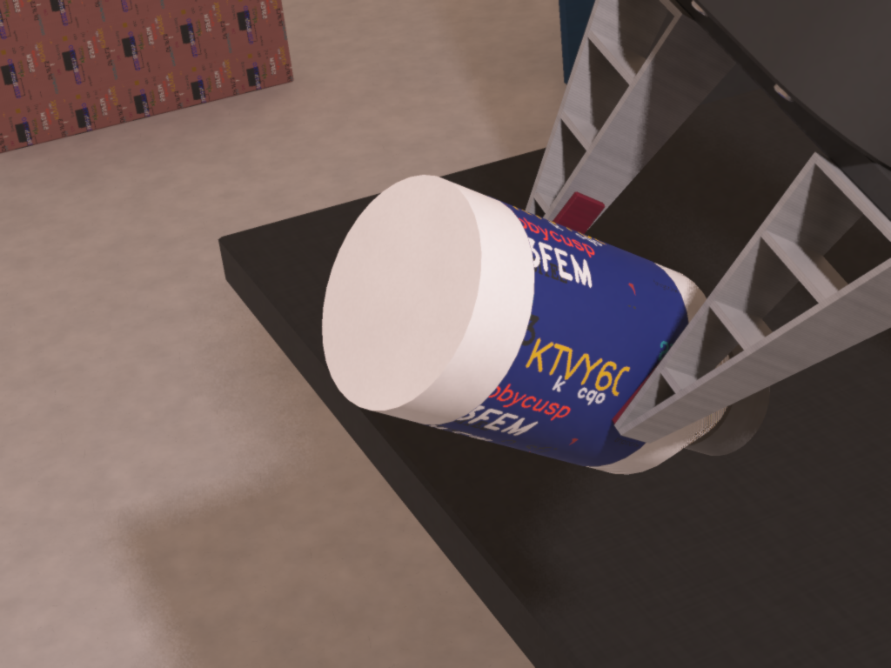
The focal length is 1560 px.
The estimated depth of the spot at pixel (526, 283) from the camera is 31.9 cm.
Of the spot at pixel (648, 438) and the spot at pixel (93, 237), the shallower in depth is the spot at pixel (648, 438).
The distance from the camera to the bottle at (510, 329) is 31.7 cm.
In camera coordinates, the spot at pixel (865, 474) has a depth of 62.5 cm.
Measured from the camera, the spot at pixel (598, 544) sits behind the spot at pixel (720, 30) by 26.0 cm.
